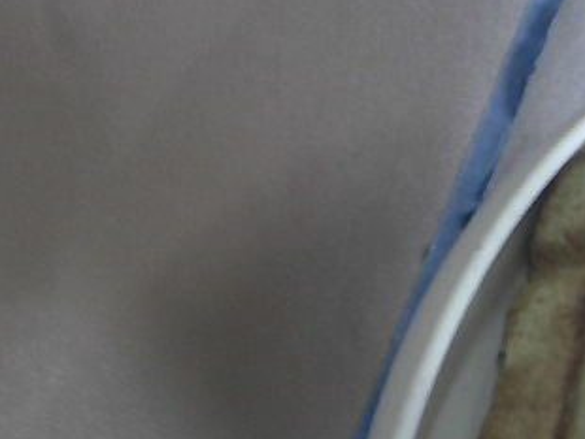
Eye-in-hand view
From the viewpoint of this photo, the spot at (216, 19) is 0.181 metres away.
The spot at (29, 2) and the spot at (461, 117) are 0.106 metres apart.
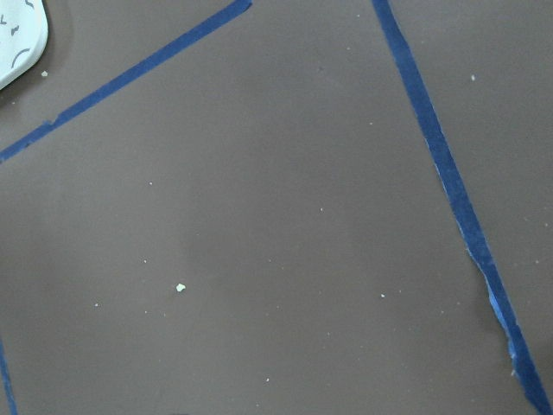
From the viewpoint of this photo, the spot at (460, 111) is 0.214 metres away.
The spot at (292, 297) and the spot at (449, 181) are 0.114 metres apart.
